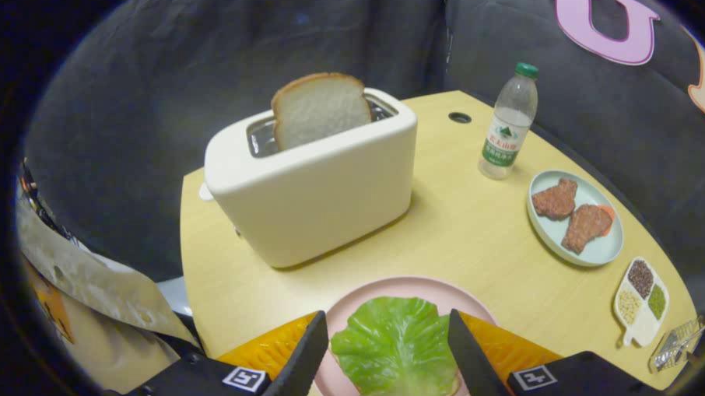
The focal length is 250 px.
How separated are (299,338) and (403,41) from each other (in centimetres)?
81.5

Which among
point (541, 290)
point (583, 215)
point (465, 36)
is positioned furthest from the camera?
point (465, 36)

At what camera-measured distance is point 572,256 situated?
0.806ft

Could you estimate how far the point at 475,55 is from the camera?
58.4 cm

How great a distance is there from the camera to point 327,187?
9.47 inches

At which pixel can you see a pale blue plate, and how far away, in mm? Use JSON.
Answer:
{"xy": [595, 248], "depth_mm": 261}

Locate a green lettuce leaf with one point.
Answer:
[395, 353]

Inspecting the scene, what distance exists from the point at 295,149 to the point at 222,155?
0.084 meters

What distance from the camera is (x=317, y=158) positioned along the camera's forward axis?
0.211 m

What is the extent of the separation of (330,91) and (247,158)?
0.099m

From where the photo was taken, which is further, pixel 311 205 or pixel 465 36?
pixel 465 36

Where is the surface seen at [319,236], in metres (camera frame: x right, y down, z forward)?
(-0.039, 0.051, 0.292)

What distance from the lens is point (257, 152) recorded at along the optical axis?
9.42 inches

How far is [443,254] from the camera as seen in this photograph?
0.312m

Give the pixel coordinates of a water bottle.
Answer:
(508, 124)

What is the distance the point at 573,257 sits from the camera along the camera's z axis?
245 millimetres

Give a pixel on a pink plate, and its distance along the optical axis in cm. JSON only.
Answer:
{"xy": [390, 291], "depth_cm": 26.5}

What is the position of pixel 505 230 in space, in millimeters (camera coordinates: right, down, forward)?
(224, 53, 325)

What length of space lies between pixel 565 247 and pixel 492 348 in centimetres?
32.0

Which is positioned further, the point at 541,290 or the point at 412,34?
the point at 412,34

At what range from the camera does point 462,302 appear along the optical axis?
239 millimetres

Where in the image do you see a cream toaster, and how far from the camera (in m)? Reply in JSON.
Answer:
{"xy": [312, 183], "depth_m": 0.227}
